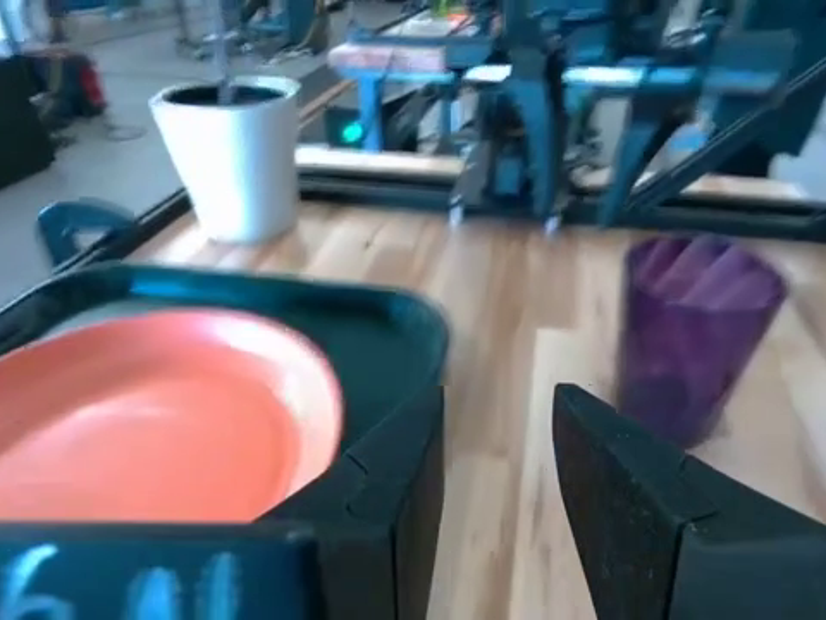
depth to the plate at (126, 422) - 358 mm
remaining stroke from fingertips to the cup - 177 mm
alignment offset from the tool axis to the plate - 223 mm to the left; 132 mm down
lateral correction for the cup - right
